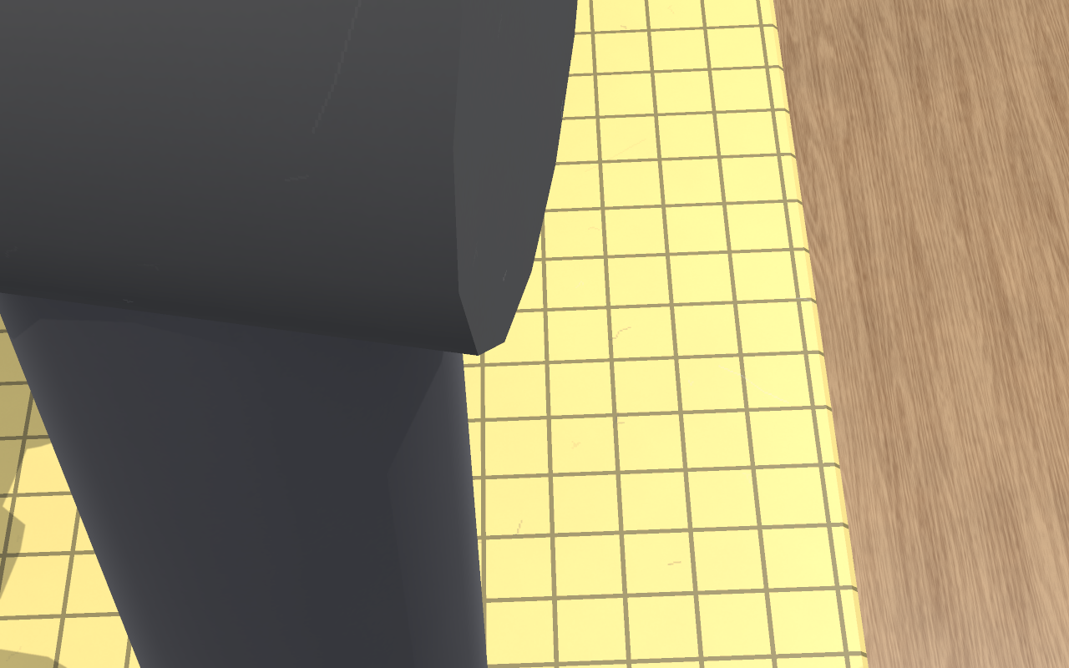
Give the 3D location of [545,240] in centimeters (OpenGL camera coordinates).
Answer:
(0.4, 3.5, -62.4)

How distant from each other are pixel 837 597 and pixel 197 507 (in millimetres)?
346

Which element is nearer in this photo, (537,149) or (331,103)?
(331,103)

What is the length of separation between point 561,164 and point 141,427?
0.437m

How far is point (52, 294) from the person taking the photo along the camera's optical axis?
0.193 metres

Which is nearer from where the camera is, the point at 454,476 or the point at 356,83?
the point at 356,83

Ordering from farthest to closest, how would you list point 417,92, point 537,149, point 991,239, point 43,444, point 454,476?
point 991,239 > point 43,444 > point 454,476 > point 537,149 > point 417,92

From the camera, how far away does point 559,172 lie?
25.28 inches

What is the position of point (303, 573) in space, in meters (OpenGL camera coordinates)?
(-0.033, -0.035, -0.245)

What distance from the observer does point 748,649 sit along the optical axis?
1.739ft

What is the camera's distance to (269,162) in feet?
0.536

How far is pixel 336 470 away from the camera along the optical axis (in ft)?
0.758

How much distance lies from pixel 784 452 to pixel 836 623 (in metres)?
0.063

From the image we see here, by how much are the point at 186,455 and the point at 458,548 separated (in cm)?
6.6

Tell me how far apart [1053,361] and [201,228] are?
150.0 centimetres

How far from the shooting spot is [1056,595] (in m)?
1.445

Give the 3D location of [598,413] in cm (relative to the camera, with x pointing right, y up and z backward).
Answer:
(2.2, -2.7, -58.1)

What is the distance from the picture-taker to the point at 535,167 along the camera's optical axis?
0.213 meters

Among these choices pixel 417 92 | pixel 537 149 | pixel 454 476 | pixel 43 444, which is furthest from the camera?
pixel 43 444

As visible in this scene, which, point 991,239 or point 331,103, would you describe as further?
point 991,239

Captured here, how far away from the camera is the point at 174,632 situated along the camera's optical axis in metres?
0.262

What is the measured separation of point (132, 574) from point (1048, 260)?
1.503 metres

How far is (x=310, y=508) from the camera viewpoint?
9.21 inches
